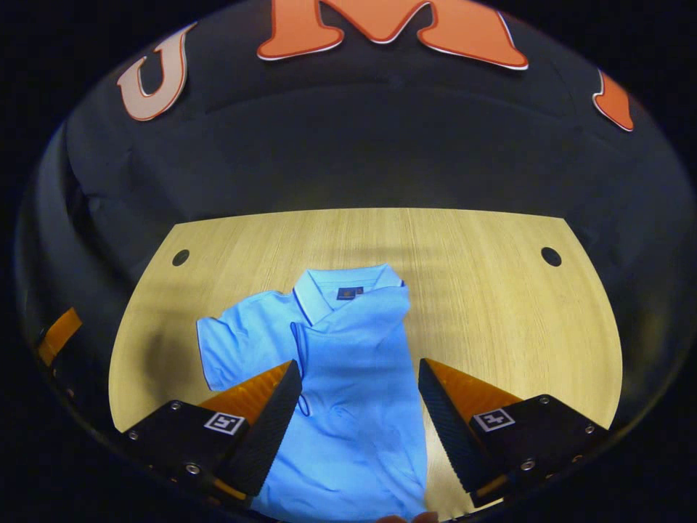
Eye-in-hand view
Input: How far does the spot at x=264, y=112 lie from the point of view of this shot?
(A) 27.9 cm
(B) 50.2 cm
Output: (A)
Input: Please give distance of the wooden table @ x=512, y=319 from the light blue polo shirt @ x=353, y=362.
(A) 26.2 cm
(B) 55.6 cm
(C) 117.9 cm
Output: (A)
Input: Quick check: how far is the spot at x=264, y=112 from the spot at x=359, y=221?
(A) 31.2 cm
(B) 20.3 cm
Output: (A)
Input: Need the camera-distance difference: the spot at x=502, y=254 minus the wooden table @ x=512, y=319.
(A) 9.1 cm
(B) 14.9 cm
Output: (A)
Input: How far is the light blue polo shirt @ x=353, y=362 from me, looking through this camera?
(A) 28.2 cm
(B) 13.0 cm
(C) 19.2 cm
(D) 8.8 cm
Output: (A)
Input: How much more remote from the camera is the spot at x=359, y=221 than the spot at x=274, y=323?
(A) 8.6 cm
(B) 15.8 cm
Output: (B)
